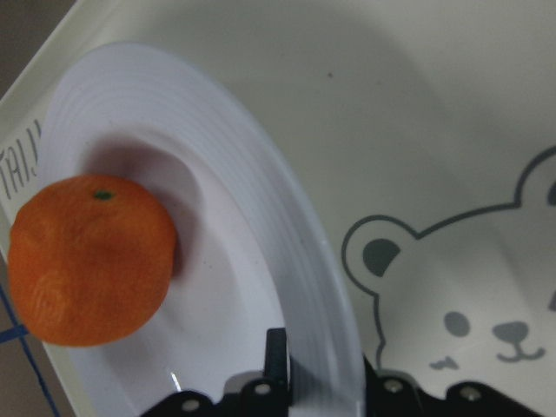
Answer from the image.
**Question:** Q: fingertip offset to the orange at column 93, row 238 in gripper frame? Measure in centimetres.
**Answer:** 8.0 cm left, 4.8 cm up and 0.7 cm back.

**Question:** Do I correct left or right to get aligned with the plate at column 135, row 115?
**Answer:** Left.

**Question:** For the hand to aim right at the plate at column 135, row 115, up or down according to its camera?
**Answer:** Up.

